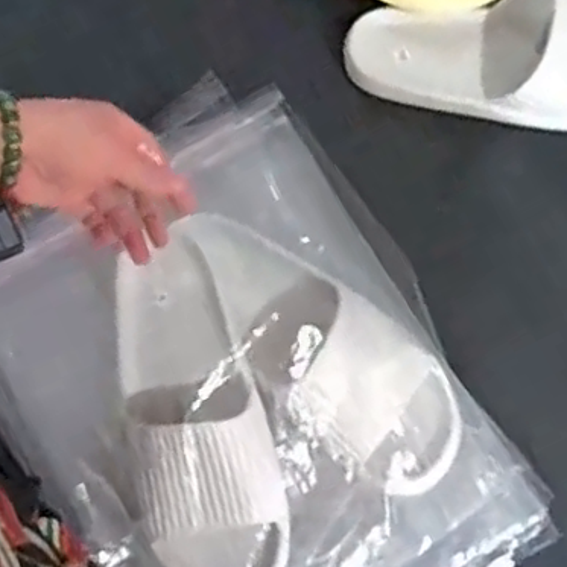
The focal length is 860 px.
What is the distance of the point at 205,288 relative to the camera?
62.8 centimetres

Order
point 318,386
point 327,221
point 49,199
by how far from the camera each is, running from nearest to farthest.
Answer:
point 49,199 → point 318,386 → point 327,221

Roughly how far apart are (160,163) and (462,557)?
1.137 feet

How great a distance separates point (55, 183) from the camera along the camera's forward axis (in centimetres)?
53.0

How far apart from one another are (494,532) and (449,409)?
0.091 meters

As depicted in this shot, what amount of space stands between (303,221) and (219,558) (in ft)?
0.841

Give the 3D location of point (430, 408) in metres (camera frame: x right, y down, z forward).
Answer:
(0.105, 0.090, 0.630)

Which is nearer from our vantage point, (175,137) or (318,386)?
(318,386)

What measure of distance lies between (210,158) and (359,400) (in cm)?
23.6

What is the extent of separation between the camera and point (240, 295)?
63.6cm

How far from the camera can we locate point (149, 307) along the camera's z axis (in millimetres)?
628

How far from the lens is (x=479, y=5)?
72.9 cm

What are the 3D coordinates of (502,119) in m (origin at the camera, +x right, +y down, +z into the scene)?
(0.180, -0.135, 0.720)

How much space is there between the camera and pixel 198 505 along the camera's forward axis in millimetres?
578

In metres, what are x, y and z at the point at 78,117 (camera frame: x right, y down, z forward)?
(-0.128, -0.103, 0.529)

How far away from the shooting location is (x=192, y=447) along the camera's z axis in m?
0.564

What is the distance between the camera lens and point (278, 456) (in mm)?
584

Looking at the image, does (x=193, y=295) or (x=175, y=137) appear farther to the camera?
(x=175, y=137)

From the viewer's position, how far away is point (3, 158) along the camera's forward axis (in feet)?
1.637

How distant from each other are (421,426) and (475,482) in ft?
0.183

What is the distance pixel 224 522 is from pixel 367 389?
132mm

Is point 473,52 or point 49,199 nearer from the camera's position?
point 49,199

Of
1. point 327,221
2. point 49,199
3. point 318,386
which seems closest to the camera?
point 49,199
